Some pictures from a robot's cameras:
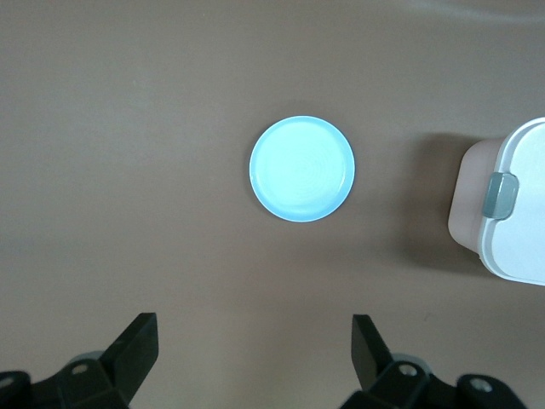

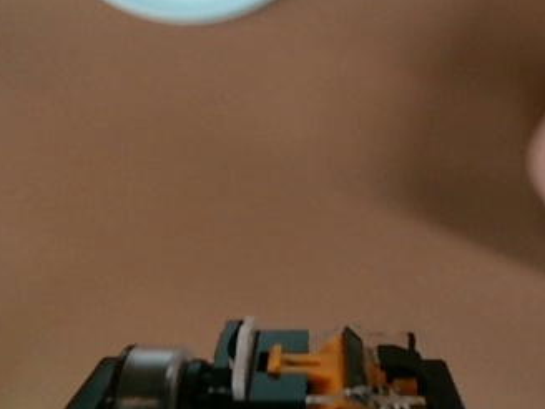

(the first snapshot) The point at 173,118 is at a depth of 0.578 metres.
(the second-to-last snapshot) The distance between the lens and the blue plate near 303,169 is 0.594 metres.
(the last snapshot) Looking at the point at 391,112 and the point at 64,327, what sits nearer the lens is the point at 391,112.
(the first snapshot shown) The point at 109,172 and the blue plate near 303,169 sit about 0.346 metres from each other.
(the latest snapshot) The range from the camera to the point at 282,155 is 0.450 metres.
